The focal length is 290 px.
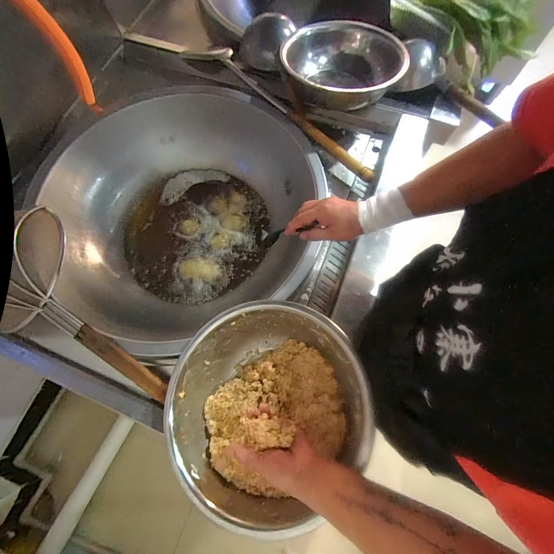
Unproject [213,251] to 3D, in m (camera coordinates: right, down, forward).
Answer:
(-0.195, -0.077, 0.894)

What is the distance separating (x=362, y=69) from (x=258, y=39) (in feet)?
1.148

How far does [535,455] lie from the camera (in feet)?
0.610

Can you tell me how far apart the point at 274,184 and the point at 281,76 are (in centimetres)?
29.9

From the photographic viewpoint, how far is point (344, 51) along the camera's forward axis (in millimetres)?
873

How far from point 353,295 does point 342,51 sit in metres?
0.749

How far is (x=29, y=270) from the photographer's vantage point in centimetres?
65.0

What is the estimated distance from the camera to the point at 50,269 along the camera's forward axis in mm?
657

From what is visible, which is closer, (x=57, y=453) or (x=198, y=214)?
(x=198, y=214)

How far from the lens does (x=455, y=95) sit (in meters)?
0.831

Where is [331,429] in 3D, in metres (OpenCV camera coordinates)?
(0.096, 0.268, 0.512)

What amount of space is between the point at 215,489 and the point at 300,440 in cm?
18.9

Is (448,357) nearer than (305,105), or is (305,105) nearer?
(448,357)

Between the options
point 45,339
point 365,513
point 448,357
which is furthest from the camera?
point 45,339

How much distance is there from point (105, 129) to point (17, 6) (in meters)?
0.305

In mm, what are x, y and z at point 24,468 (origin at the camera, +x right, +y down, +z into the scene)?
(-1025, 776, 1177)

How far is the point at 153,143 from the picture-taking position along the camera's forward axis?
0.960 m

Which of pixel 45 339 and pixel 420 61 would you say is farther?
pixel 420 61

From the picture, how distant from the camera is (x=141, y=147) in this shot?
94.9 cm

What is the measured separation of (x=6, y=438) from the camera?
116.1 cm

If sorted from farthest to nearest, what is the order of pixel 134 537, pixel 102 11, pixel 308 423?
pixel 134 537
pixel 102 11
pixel 308 423

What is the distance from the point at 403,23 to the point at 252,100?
1.595 feet

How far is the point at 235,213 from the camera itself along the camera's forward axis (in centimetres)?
94.0
